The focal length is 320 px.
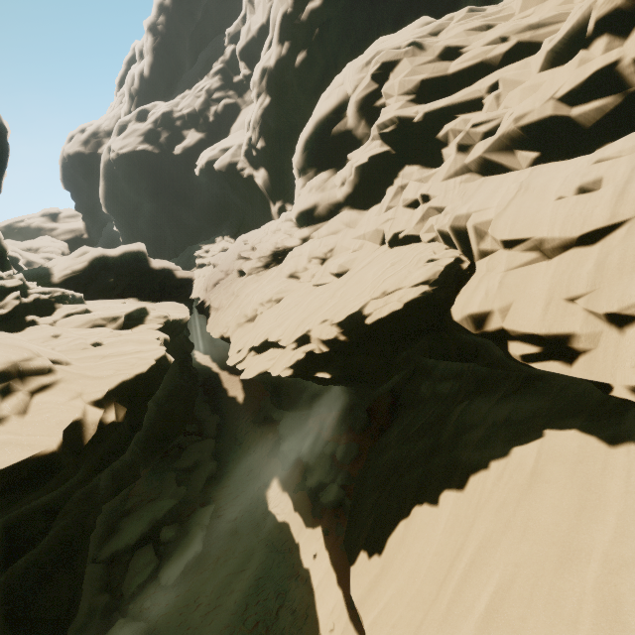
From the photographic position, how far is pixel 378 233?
18.6m

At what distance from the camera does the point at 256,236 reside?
30672mm

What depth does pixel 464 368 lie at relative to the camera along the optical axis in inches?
713

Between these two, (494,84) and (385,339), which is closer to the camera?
(385,339)

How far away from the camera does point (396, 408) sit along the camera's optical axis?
63.2ft

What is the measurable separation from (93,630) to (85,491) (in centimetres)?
986

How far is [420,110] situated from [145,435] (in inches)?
944

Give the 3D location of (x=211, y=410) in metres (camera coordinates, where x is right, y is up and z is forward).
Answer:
(-10.63, -9.33, 31.94)

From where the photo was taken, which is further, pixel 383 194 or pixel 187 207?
pixel 187 207

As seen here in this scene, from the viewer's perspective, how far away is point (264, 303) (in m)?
20.9

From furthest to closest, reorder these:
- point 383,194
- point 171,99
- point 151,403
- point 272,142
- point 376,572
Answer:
point 171,99 → point 272,142 → point 383,194 → point 151,403 → point 376,572

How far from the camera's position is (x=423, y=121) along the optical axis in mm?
16500

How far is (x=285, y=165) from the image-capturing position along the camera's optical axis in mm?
44250

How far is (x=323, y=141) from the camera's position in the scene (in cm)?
2450

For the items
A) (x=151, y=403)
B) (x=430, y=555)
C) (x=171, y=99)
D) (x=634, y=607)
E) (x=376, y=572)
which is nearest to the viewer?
(x=634, y=607)

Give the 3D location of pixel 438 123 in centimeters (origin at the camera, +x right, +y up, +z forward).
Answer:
(612, 985, 1612)

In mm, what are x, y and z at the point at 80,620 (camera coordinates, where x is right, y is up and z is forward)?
(-10621, -13604, 14250)

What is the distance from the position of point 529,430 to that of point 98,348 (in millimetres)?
14294

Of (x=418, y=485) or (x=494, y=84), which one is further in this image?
(x=494, y=84)

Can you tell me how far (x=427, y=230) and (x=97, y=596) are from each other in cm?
2371

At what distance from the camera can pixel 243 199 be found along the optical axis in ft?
158

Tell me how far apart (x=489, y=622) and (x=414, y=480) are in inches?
209

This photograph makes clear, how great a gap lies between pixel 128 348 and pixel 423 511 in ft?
36.8
